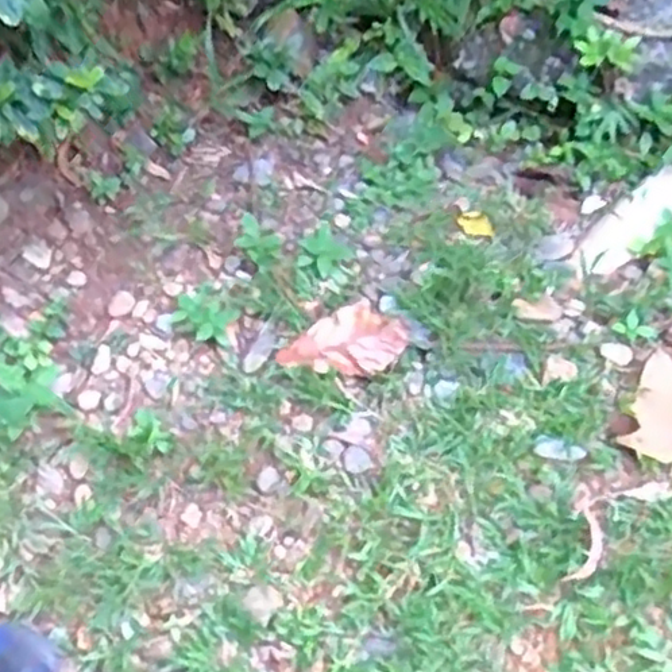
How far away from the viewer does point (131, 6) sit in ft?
4.647

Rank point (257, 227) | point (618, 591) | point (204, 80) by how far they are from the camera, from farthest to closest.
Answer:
point (204, 80), point (257, 227), point (618, 591)

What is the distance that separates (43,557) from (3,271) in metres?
0.393

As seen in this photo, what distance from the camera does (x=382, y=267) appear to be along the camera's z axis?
1.118 metres

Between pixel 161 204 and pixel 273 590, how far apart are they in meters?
0.562

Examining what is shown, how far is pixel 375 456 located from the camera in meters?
0.990

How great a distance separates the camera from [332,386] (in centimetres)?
102.4

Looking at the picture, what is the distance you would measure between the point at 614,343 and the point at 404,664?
1.444ft

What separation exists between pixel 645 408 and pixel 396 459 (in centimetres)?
28.4

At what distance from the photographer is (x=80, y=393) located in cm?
106.8

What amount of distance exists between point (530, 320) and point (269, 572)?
421mm

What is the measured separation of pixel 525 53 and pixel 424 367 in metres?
0.460

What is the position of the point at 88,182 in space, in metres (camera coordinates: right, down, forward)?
(-0.354, -0.219, 1.241)

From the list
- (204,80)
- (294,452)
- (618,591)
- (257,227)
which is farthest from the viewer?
(204,80)

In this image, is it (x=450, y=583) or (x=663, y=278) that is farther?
(x=663, y=278)

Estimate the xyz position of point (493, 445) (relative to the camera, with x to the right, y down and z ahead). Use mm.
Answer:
(174, 121, 973)

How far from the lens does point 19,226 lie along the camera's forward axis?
1206mm

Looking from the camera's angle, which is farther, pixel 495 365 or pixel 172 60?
pixel 172 60

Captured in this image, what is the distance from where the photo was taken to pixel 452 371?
3.374 feet

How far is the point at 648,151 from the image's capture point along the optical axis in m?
1.156

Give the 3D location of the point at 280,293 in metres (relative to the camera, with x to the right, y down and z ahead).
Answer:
(-0.071, -0.054, 1.102)

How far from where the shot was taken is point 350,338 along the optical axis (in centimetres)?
104.5

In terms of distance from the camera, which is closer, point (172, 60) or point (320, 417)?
point (320, 417)
